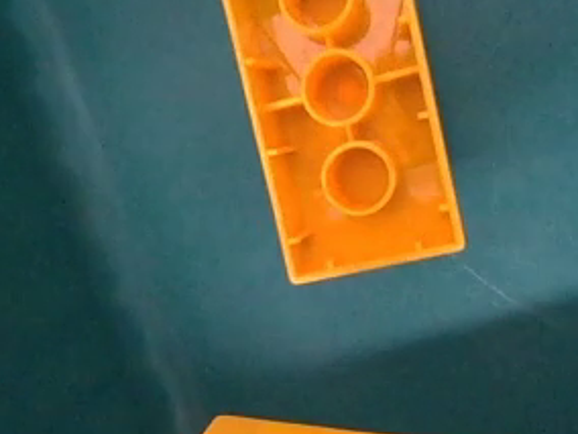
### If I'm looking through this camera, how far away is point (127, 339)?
16.8 centimeters

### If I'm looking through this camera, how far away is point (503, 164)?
15.7 centimeters

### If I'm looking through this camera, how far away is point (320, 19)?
14.6 centimeters

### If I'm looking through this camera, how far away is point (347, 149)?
14.1 centimeters

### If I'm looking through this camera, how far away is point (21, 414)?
13.3 centimeters

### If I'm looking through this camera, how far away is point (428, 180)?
14.3 centimeters

